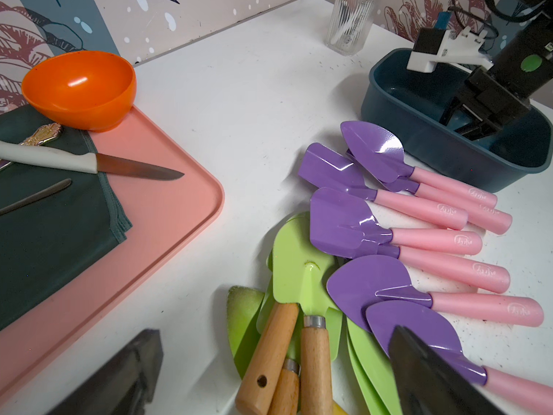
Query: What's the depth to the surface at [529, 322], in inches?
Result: approximately 9.3 inches
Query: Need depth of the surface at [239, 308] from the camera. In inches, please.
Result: approximately 8.5 inches
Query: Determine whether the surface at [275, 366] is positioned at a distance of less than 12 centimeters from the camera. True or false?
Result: false
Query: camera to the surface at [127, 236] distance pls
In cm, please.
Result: approximately 24.9 centimeters
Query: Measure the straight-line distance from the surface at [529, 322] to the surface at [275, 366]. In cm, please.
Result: approximately 24.9 centimeters
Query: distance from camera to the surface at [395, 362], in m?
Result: approximately 0.094 meters
